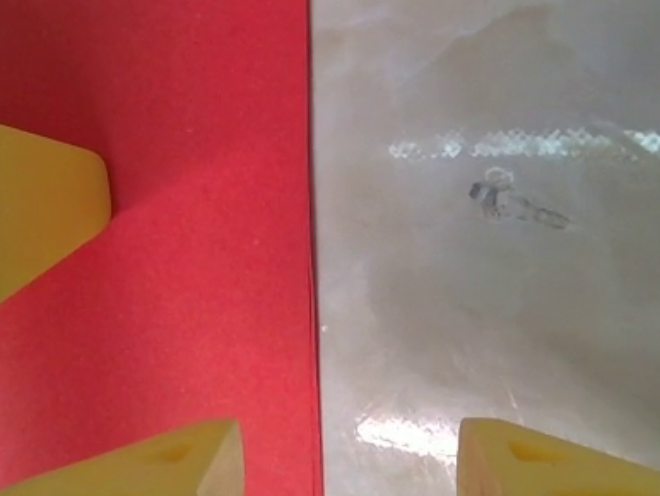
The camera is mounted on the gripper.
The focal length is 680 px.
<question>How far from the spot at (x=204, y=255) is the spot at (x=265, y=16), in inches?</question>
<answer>2.0 inches.</answer>
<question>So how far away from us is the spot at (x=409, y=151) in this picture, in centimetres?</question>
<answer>11.5 centimetres.</answer>
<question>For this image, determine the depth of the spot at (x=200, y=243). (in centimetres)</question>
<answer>14.5 centimetres.</answer>
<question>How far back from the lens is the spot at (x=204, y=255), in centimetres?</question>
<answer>14.5 centimetres.</answer>
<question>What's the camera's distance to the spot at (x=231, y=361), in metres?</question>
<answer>0.145 metres.</answer>
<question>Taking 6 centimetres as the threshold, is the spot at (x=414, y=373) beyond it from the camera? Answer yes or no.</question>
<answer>Yes.</answer>
